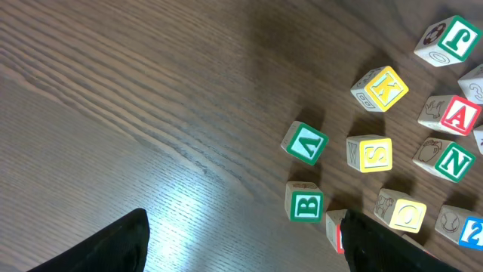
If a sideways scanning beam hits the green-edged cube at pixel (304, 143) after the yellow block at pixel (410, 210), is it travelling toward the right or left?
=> left
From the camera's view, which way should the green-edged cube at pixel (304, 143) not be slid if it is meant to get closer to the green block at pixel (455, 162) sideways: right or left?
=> left
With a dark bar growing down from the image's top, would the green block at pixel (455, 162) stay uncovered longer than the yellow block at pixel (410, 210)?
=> no
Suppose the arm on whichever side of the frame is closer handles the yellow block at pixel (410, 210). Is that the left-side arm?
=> no
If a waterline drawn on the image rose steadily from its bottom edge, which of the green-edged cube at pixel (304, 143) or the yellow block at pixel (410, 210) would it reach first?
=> the yellow block
